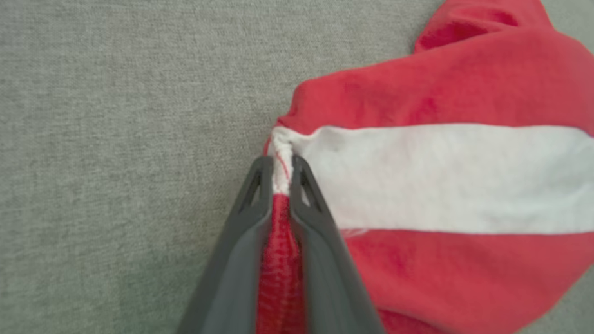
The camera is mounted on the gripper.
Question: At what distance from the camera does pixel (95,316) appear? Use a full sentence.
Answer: Pixel (95,316) is at a depth of 8.5 cm.

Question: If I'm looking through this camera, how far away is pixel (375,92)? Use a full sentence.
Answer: The distance between the lens and pixel (375,92) is 12.0 cm.

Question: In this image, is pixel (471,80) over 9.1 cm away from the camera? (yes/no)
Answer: yes

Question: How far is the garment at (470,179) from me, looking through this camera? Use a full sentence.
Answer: In this image, the depth of the garment at (470,179) is roughly 12.2 cm.

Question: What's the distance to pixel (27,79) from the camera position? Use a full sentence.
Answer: From the viewpoint of this photo, pixel (27,79) is 9.4 cm away.

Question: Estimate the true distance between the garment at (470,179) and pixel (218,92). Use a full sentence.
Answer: In the real scene, the garment at (470,179) and pixel (218,92) are separated by 10.1 cm, point to point.

